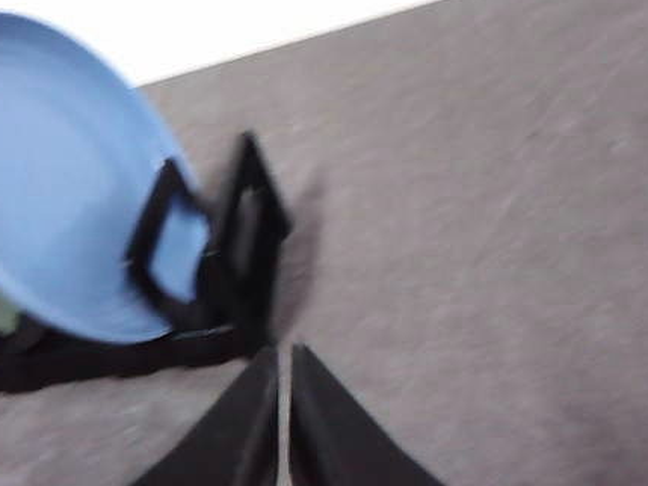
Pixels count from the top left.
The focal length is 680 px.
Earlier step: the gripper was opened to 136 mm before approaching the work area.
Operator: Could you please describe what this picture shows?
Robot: A blue plate stands in a black rack on a greyish-brown surface, with dark gripper fingers visible at the bottom edge.
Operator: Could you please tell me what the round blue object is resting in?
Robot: A black rack
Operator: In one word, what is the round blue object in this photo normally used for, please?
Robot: Eating
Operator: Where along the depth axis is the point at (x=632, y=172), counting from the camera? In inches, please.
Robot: 15.7 inches.
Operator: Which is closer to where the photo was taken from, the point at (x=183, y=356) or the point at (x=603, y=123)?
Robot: The point at (x=183, y=356).
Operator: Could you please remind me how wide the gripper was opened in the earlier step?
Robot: The gripper was opened to 136 mm.
